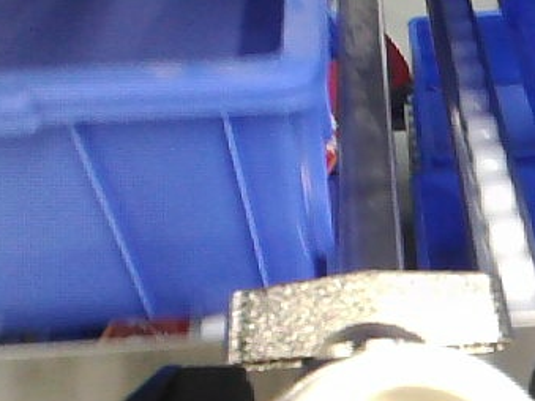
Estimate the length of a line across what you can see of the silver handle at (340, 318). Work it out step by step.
Actual size ≈ 4.6 cm
Edges: (228, 326), (502, 307)
Apparent size = √((502 − 228)² + (326 − 307)²) = 275 px
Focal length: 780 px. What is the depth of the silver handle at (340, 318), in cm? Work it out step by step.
Distance = focal length × actual size / apparent size = 780 × 4.6 / 275 = 13.0 cm
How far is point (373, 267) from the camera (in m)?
0.446
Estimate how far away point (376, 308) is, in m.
0.127
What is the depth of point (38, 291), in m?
0.420
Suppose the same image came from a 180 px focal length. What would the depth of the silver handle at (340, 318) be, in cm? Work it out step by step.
Distance = focal length × actual size / apparent size = 180 × 4.6 / 275 = 3.0 cm
